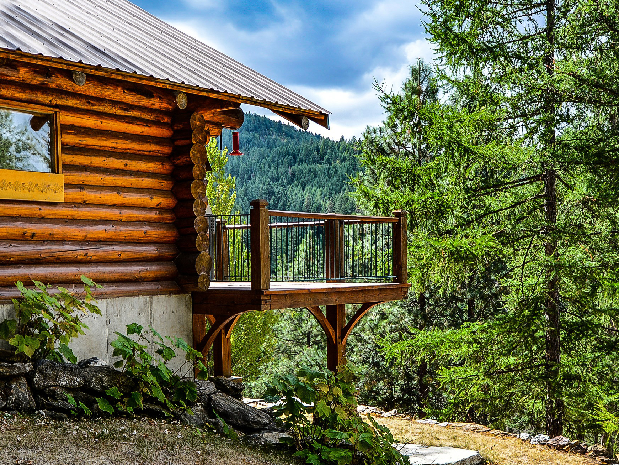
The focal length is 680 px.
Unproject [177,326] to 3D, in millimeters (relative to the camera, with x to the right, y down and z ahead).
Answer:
(-1929, 1391, 9992)

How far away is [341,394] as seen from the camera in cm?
827

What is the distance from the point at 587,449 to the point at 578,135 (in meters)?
6.01

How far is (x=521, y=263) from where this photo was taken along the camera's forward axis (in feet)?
46.0

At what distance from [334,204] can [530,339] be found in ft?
193

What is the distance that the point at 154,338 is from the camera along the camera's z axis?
9496mm

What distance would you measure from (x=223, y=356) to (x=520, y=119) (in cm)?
770

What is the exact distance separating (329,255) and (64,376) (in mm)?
4887

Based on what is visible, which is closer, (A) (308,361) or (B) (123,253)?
(B) (123,253)

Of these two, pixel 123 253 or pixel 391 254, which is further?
pixel 391 254

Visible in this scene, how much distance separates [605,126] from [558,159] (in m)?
2.87

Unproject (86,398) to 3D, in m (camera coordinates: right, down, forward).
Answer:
(-2.52, 1.88, 7.68)

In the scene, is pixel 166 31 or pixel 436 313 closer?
pixel 166 31

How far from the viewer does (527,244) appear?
546 inches

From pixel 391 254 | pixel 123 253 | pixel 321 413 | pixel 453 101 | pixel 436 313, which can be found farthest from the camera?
pixel 436 313

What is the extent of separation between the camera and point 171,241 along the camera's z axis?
1017cm

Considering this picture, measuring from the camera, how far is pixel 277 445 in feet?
26.6

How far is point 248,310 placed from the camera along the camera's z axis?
9.78 metres

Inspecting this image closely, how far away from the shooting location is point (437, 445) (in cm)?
1181

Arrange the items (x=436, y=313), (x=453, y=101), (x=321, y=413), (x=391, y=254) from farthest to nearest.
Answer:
(x=436, y=313) > (x=453, y=101) > (x=391, y=254) > (x=321, y=413)

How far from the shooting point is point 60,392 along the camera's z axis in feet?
24.6

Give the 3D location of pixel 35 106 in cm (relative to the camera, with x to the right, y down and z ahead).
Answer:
(-342, -156, 878)

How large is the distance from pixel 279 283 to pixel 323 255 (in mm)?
929
